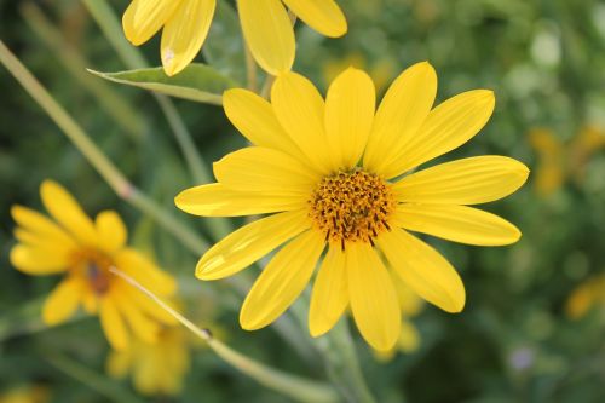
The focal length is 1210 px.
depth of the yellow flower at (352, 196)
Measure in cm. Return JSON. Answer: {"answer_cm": 24}
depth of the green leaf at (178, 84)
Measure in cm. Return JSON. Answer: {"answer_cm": 22}
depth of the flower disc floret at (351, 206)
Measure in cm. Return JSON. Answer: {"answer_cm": 24}
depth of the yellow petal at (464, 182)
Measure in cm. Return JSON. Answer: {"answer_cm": 22}
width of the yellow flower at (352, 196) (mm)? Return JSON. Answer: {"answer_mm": 63}
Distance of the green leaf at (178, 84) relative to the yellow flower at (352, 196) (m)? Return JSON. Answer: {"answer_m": 0.04}
